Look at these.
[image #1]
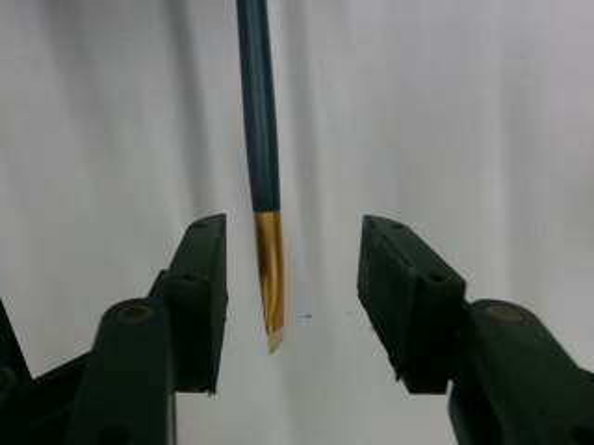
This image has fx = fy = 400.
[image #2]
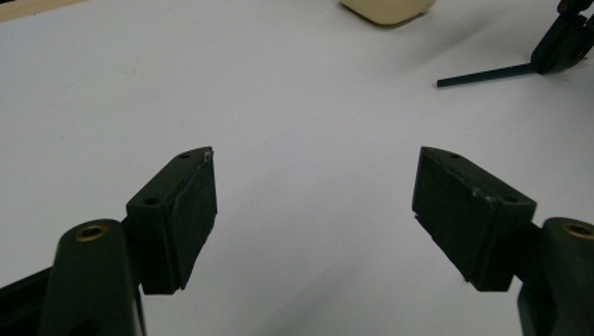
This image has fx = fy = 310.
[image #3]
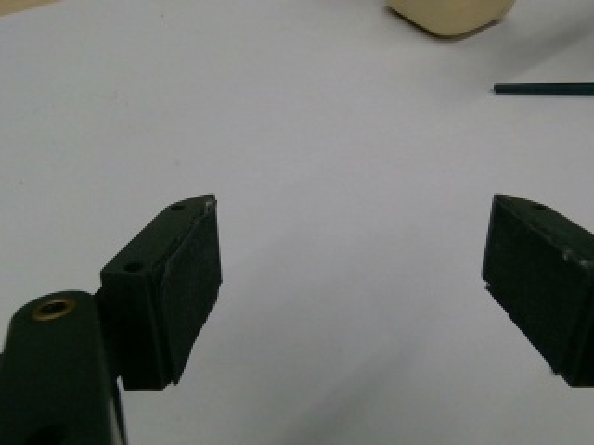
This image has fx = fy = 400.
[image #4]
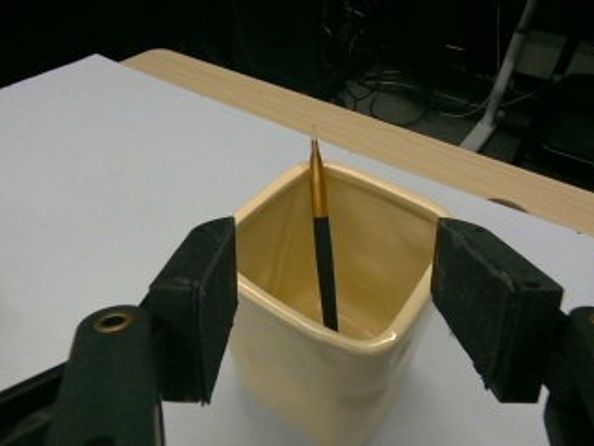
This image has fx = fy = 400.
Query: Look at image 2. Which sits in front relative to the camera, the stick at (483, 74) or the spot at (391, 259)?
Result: the spot at (391, 259)
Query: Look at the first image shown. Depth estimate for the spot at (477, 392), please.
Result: about 2.6 in
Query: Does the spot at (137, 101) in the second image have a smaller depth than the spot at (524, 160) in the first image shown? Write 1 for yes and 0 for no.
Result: 0
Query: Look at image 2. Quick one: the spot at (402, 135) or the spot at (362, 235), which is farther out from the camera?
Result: the spot at (402, 135)
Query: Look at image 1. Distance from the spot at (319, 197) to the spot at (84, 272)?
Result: about 3.9 in
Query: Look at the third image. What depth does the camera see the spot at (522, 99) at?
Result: about 9.8 in
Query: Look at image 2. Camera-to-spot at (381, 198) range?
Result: about 7.1 in
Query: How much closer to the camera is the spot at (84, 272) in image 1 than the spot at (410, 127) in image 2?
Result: 2.5 in
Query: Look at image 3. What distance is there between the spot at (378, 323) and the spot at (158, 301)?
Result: about 4.3 in
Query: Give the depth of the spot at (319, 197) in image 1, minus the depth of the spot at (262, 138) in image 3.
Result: -2.9 in
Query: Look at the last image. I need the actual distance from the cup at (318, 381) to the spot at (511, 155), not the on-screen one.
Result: about 63.3 in
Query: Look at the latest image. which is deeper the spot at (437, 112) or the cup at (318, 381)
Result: the spot at (437, 112)
